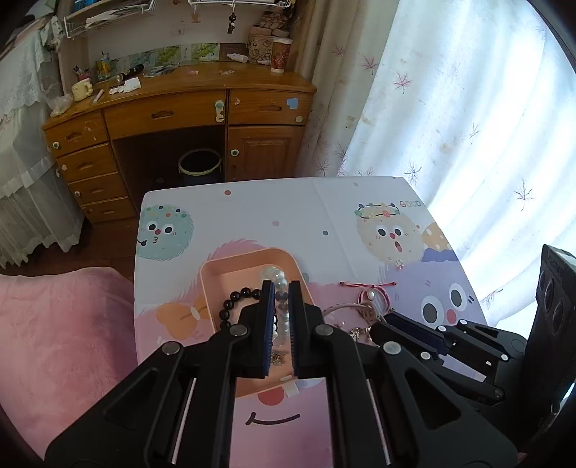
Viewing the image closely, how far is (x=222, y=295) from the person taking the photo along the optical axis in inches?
11.62

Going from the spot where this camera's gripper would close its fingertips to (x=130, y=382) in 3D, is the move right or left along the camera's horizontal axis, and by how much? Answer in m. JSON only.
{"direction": "left", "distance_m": 0.047}

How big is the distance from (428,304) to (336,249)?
0.22 metres

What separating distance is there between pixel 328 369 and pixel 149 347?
0.28 metres

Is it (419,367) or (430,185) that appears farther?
(430,185)

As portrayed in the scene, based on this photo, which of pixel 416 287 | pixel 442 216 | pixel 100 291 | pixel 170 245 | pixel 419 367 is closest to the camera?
pixel 419 367

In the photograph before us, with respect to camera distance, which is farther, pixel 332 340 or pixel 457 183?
pixel 457 183

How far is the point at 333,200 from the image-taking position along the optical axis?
1.501 ft

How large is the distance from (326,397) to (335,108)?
815 millimetres

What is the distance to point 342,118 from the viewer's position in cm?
69.1

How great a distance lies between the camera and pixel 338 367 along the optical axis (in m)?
0.06

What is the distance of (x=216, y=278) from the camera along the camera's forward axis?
0.31m

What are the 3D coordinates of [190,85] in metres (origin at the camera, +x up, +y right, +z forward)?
(0.495, -0.327, 0.619)

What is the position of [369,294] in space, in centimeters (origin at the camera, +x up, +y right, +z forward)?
(-11.3, 14.1, 32.8)

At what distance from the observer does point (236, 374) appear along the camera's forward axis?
0.07 m

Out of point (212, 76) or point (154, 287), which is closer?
point (154, 287)

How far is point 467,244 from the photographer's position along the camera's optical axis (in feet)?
1.27

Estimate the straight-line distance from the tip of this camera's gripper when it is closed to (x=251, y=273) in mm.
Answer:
203

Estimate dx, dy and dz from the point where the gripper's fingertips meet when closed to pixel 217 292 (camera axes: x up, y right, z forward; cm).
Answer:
(-6.0, -9.1, 16.3)

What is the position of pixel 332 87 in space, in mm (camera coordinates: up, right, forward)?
(517, 186, 701)

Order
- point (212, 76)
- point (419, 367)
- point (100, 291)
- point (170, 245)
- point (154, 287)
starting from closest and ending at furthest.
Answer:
1. point (419, 367)
2. point (154, 287)
3. point (170, 245)
4. point (100, 291)
5. point (212, 76)

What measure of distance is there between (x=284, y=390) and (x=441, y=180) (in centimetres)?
56.0

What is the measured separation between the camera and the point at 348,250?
15.07 inches

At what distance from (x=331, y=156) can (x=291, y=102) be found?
27.3cm

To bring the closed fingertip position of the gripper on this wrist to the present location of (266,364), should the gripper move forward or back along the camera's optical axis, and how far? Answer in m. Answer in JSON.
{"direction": "back", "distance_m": 0.064}

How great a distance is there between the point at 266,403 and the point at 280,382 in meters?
0.05

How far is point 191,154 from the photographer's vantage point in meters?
1.15
